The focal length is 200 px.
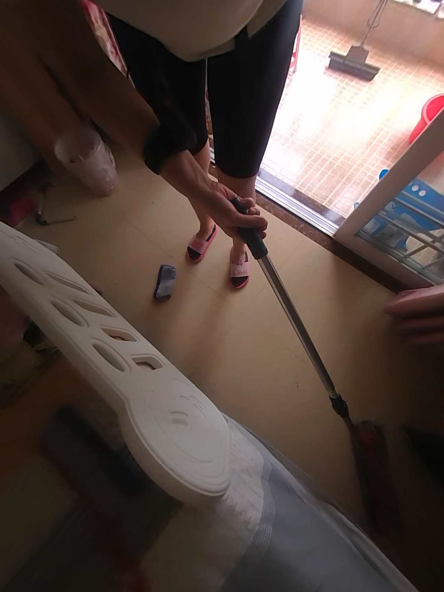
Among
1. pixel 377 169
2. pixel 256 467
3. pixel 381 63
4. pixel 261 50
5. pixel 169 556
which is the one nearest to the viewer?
pixel 169 556

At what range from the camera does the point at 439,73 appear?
1.37 metres

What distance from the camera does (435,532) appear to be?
0.69m

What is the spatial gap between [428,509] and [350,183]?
5.231ft

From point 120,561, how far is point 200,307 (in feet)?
2.72

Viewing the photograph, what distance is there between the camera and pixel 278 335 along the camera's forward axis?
3.508 feet

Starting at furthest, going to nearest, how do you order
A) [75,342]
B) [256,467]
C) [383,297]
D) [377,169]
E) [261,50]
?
[377,169] → [383,297] → [256,467] → [261,50] → [75,342]

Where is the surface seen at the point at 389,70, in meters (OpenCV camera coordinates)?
(1.219, -1.641, 1.475)

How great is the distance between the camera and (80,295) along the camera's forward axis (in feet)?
1.91

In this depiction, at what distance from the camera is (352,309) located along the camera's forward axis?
1.06 meters

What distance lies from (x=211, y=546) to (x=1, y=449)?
591 mm

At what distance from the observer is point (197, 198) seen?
0.36 metres

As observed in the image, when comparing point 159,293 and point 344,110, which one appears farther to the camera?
point 344,110

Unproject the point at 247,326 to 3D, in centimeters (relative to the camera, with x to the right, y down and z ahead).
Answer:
(13.6, 16.4, 109.2)

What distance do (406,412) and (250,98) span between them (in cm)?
130.3

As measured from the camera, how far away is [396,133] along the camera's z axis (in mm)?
1362

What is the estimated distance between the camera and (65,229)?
129.6 cm

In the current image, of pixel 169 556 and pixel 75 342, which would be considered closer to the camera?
pixel 75 342

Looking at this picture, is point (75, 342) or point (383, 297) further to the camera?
point (383, 297)

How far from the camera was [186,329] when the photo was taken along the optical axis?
1020 millimetres

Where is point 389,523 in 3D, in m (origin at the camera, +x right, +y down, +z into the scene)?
(0.621, 0.840, 0.751)

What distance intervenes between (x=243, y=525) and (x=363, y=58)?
2.57m

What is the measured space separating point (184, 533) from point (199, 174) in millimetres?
680
